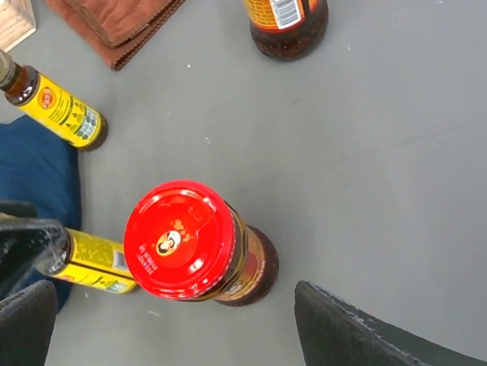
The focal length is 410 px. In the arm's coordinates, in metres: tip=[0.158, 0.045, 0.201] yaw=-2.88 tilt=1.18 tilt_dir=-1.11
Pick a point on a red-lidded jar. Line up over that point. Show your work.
Red-lidded jar: at (192, 249)
Spot straight below the gripper: (281, 318)
Gap right in the picture: about -0.017 m
Gap up in the picture: about 0.029 m
Picture right, in the arm's axes = (cos(yaw), sin(yaw)) = (cos(-2.88), sin(-2.88)) = (-0.966, -0.259)
Picture up, in the arm's axes = (-sin(yaw), cos(yaw)) = (0.259, -0.966)
Move = gap right * picture right + gap up * picture up = -0.017 * (-0.966, -0.259) + 0.029 * (0.259, -0.966) = (0.024, -0.024) m
New position = tip + move = (0.158, 0.045) + (0.024, -0.024) = (0.182, 0.021) m
Length of the move = sqrt(0.024^2 + (-0.024)^2) = 0.034 m
Lined up before moving (within 0.02 m)? 0.034 >= 0.02, so no
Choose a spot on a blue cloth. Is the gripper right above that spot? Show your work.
Blue cloth: at (15, 161)
Spot straight below the gripper: (281, 318)
Gap right in the picture: about -0.269 m
Gap up in the picture: about 0.170 m
Picture right, in the arm's axes = (cos(yaw), sin(yaw)) = (cos(-2.88), sin(-2.88)) = (-0.966, -0.259)
Picture up, in the arm's axes = (-sin(yaw), cos(yaw)) = (0.259, -0.966)
Move = gap right * picture right + gap up * picture up = -0.269 * (-0.966, -0.259) + 0.170 * (0.259, -0.966) = (0.304, -0.095) m
New position = tip + move = (0.158, 0.045) + (0.304, -0.095) = (0.462, -0.050) m
Length of the move = sqrt(0.304^2 + (-0.095)^2) = 0.318 m
Lined up (within 0.02 m)? 0.318 >= 0.02, so no
